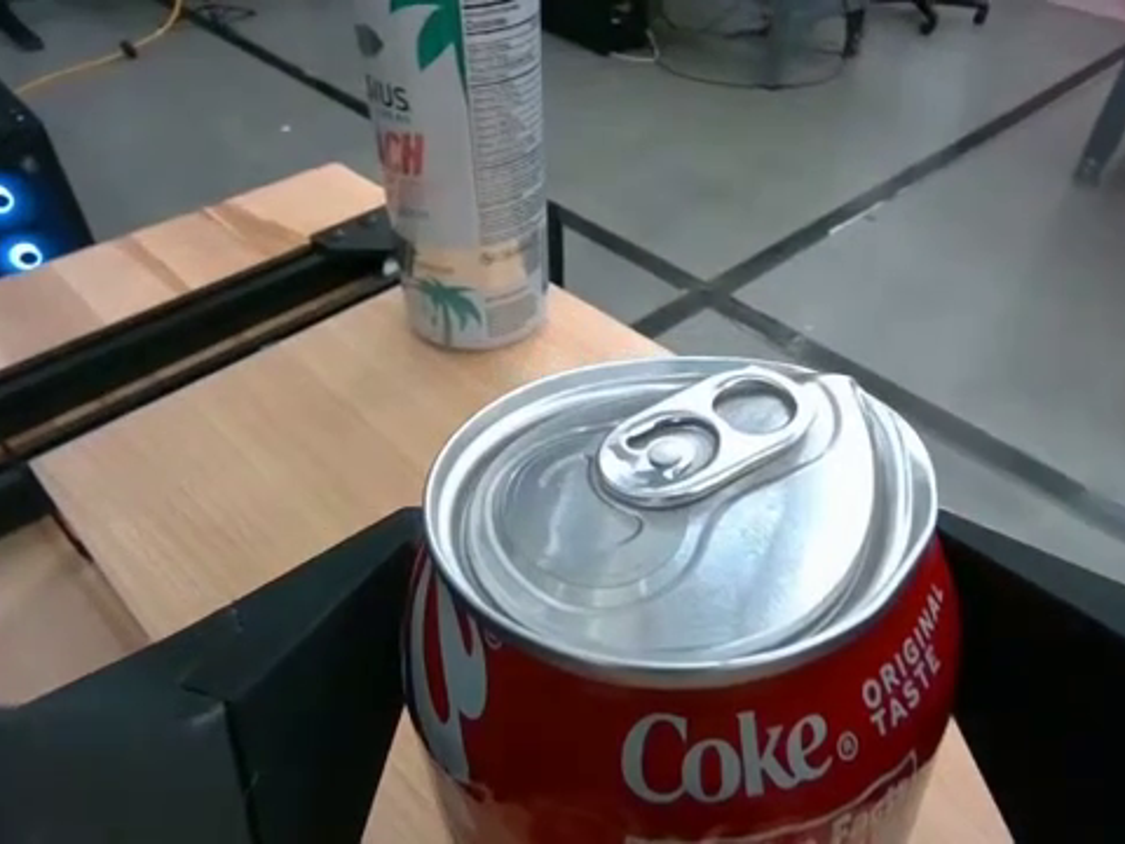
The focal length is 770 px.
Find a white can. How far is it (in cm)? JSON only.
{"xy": [465, 165], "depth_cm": 24.1}
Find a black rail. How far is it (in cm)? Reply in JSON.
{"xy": [127, 352], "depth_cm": 33.5}
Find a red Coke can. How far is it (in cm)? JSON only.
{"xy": [676, 502], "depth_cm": 8.2}
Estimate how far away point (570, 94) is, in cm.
279.2
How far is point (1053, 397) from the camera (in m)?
1.629
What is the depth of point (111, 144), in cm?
237.8
